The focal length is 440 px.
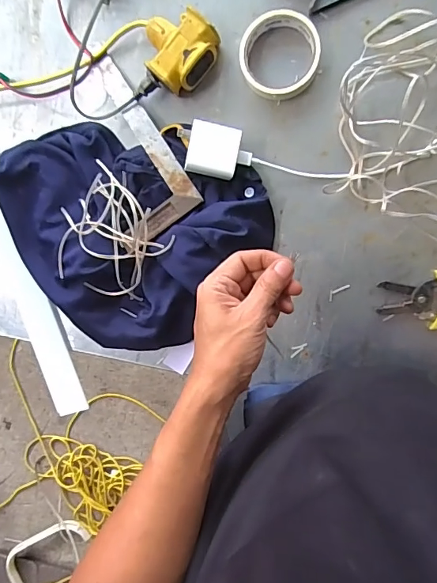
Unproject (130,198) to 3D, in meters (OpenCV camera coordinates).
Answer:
(-0.106, -0.113, 0.534)

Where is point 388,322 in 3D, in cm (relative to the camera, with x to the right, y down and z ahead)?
(20.5, 3.7, 53.5)

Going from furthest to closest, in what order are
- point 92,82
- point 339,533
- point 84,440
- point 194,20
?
point 84,440
point 92,82
point 194,20
point 339,533

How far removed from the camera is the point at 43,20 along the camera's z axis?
0.583 metres

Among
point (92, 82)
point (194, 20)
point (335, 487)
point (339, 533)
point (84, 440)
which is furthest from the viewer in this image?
point (84, 440)

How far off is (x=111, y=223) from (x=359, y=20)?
1.242 ft

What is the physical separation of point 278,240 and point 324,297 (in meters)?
0.091

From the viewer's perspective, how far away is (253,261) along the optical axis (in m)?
0.391

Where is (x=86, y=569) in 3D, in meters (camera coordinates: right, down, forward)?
(-0.102, 0.215, 0.341)

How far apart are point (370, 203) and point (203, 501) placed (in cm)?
37.2

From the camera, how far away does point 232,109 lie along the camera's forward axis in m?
0.548

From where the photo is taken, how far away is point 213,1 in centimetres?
54.1

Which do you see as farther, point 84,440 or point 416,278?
point 84,440

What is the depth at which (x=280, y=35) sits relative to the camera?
51.6cm

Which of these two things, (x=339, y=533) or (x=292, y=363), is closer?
(x=339, y=533)

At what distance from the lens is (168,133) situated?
0.533 meters

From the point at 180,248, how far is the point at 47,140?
9.27 inches

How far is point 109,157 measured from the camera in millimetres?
552

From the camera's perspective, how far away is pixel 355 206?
1.732ft

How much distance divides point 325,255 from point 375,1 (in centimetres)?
29.8

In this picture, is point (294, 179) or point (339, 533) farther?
point (294, 179)

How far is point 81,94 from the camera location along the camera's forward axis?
569 millimetres

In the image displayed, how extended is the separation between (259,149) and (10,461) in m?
1.542
